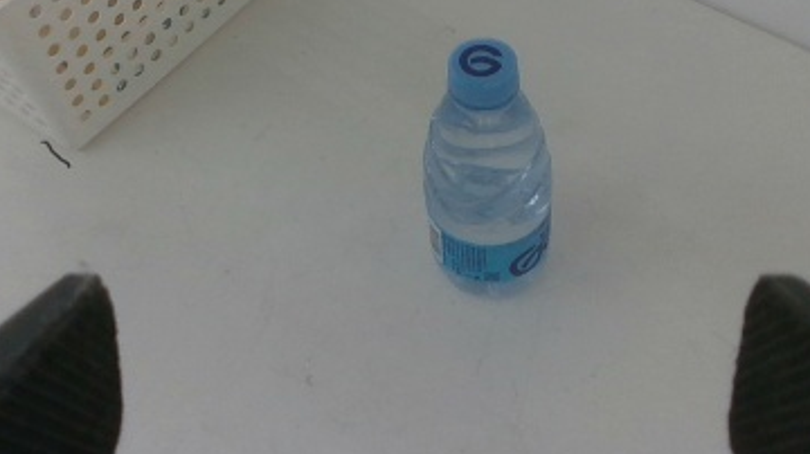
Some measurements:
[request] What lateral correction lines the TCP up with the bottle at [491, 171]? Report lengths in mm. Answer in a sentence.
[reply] The left/right displacement of the bottle at [491, 171] relative to the tool tip is 48 millimeters to the right.
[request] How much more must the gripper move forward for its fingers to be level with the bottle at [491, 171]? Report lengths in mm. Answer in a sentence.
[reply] Projected onto the approach axis, the distance from the fingertips to the bottle at [491, 171] comes to 331 millimeters.
